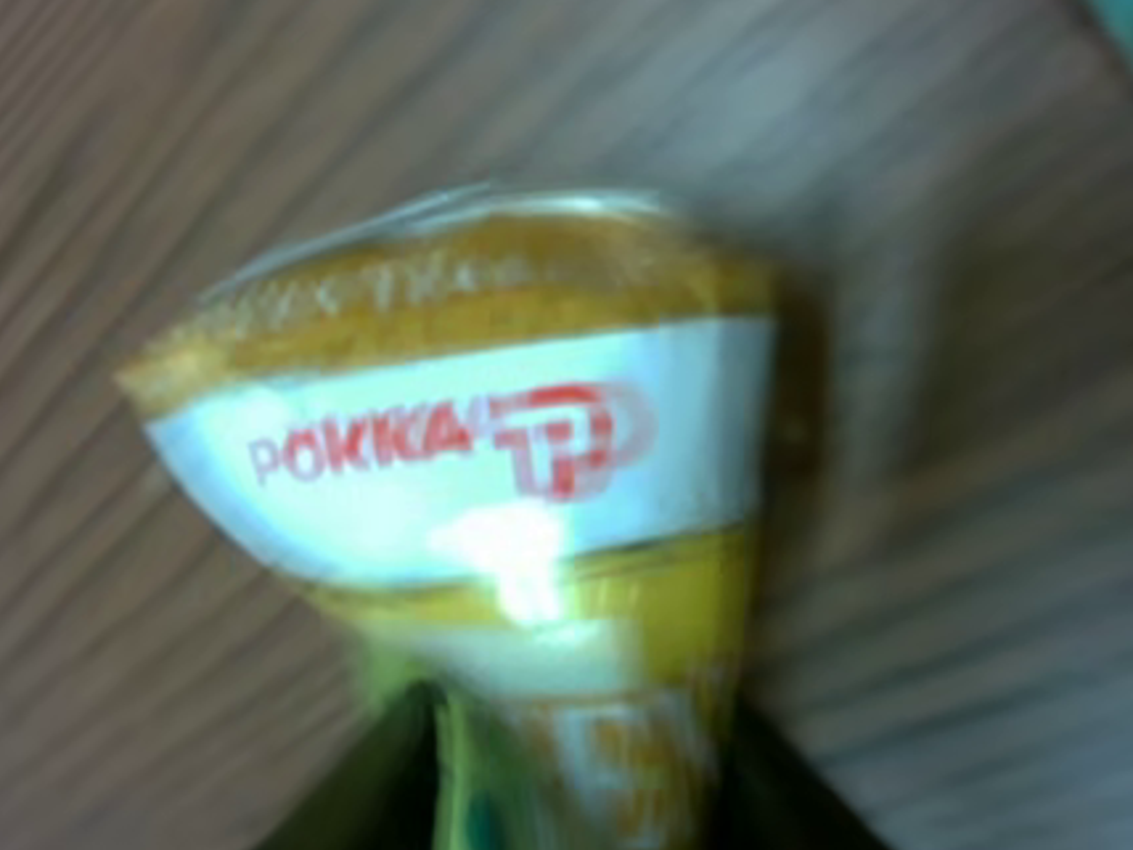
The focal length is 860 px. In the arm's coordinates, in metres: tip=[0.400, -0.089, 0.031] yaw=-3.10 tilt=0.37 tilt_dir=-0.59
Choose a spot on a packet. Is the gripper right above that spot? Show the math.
Packet: at (453, 401)
Where the gripper would land: (564, 729)
Error right in the image: about -0.005 m
Error up in the image: about 0.039 m
Image right, in the arm's axes = (cos(yaw), sin(yaw)) = (cos(-3.10), sin(-3.10)) = (-0.999, -0.042)
Image up, in the arm's axes = (-sin(yaw), cos(yaw)) = (0.042, -0.999)
Move = error right * image right + error up * image up = -0.005 * (-0.999, -0.042) + 0.039 * (0.042, -0.999) = (0.007, -0.039) m
New position = tip + move = (0.400, -0.089) + (0.007, -0.039) = (0.407, -0.128) m
Length of the move = sqrt(0.007^2 + (-0.039)^2) = 0.040 m
Lined up (within 0.02 m)? 0.040 >= 0.02, so no
